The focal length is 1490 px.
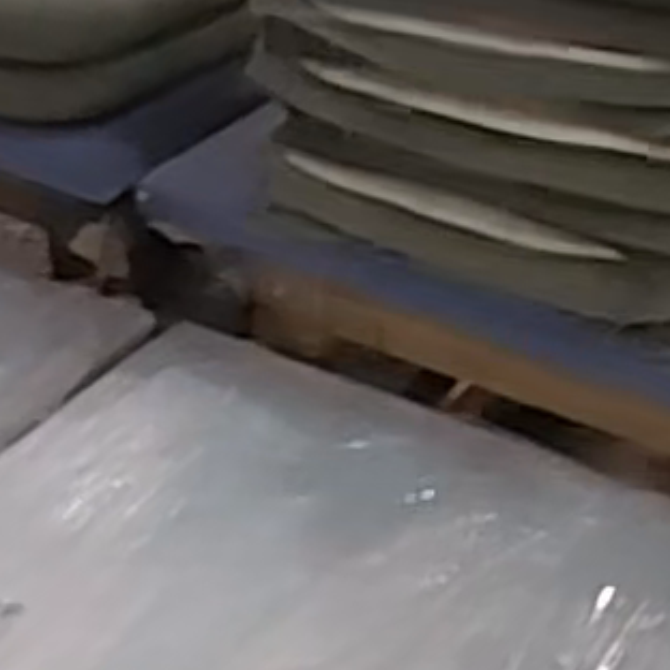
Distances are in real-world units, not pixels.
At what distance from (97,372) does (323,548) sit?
0.351 metres

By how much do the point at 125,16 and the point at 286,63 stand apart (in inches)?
15.59

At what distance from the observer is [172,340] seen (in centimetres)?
154.1

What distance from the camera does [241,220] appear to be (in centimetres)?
156.0

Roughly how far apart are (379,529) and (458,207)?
31.1cm

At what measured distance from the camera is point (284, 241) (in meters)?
1.538

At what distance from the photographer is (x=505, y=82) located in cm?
131.8

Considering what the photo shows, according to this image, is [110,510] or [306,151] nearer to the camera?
[110,510]

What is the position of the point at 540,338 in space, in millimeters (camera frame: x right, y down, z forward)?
(196, 3, 1421)

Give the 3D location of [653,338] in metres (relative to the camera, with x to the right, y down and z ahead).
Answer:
(0.289, 0.003, 1.343)

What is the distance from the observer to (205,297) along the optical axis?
1607mm

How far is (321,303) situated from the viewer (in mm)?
1545

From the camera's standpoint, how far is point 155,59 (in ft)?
5.531

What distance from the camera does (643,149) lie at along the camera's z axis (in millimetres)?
1278

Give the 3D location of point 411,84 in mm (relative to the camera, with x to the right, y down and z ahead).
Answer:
(68, -222, 1348)

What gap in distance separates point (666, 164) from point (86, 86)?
0.715m

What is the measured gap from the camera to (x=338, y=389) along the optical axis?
1468mm

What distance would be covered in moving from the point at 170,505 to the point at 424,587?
0.237 metres

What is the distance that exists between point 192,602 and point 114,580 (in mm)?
67

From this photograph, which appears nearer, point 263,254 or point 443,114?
point 443,114
